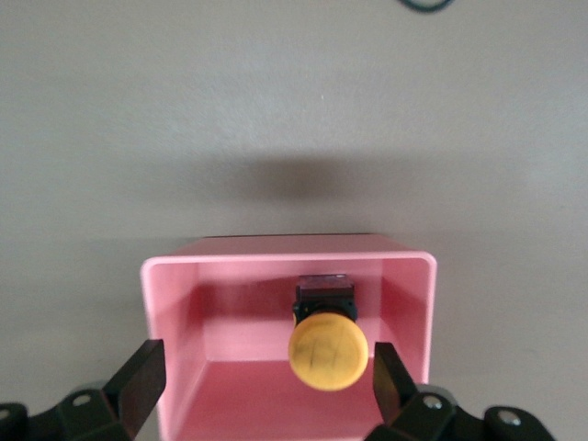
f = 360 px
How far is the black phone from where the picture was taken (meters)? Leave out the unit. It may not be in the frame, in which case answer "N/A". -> N/A
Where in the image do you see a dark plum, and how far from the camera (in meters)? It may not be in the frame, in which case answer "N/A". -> N/A
